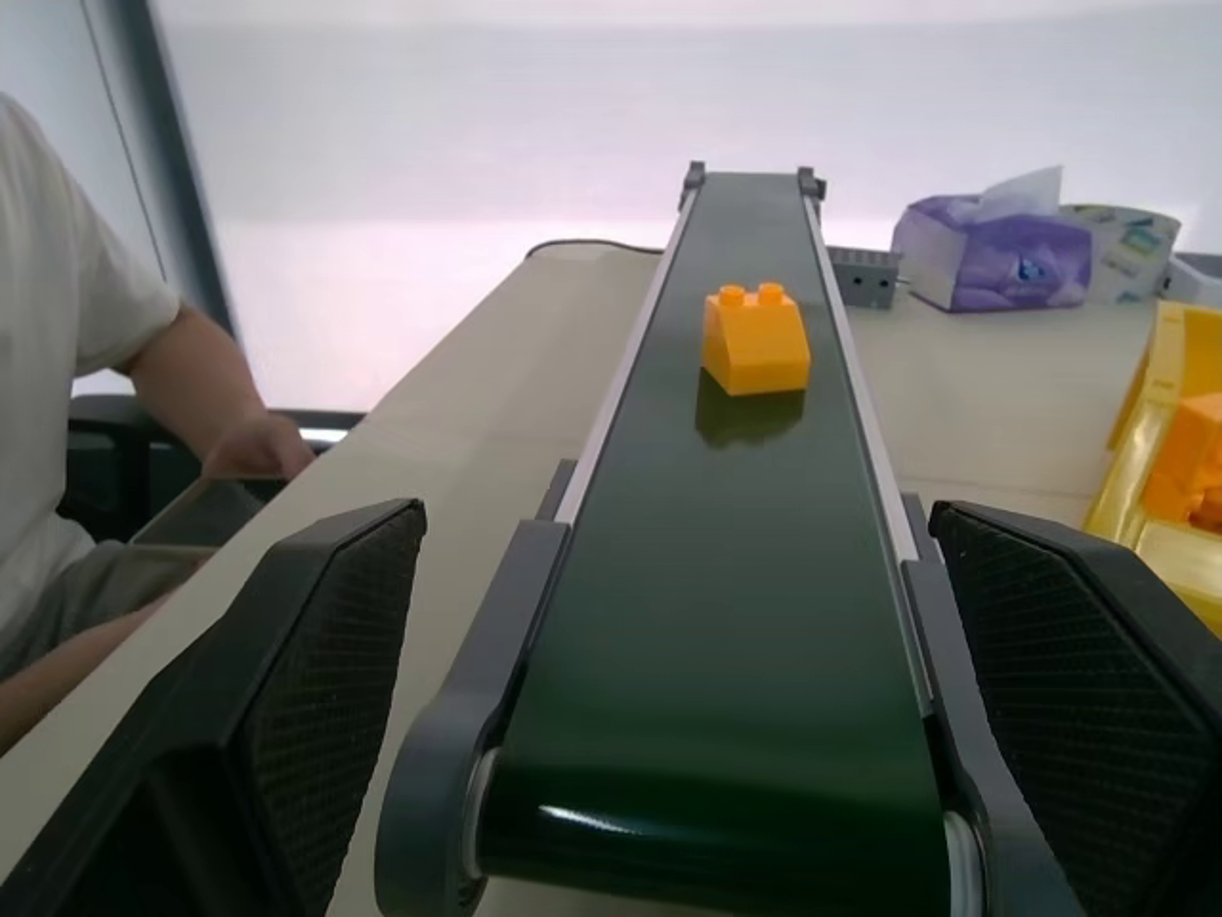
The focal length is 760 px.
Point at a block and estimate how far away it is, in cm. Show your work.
Position in the image: (757, 352)
Edges: (703, 339), (806, 339)
Span in the image = 806 - 703 = 103 px
Real span: about 3.7 cm
Distance = focal length * real span / span in the image = 760 * 3.7 / 103 = 27.3 cm
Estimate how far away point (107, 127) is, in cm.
88.7
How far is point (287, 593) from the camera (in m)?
0.069
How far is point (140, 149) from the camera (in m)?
0.906
